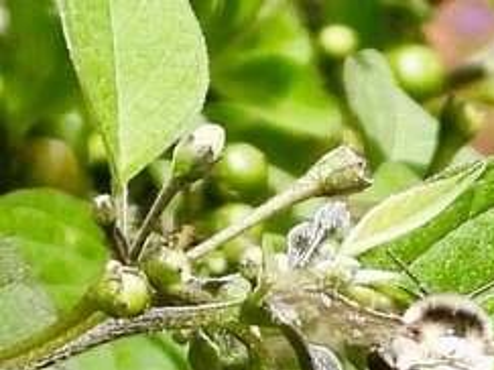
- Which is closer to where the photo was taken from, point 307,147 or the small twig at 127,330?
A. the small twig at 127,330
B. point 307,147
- A
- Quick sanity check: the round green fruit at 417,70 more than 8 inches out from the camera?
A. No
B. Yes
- B
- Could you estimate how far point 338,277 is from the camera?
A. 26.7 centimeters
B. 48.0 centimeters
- A
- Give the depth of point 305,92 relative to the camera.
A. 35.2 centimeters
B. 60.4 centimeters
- A
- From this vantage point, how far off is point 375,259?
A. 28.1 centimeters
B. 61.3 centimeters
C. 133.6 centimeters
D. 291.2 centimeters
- A
